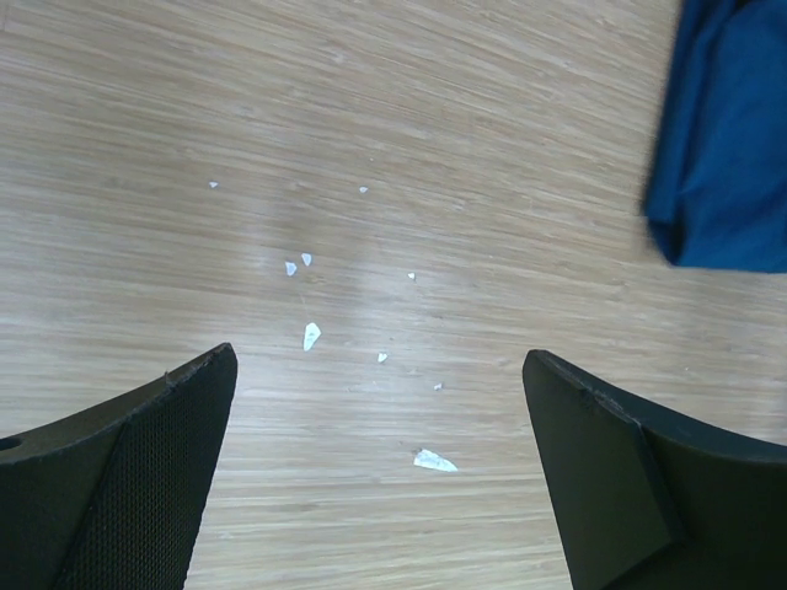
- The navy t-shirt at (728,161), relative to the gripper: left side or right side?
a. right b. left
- a
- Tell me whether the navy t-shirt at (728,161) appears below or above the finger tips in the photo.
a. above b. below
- a
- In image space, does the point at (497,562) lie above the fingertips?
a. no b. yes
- a
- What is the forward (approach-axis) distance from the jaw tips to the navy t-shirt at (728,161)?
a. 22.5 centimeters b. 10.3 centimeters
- a
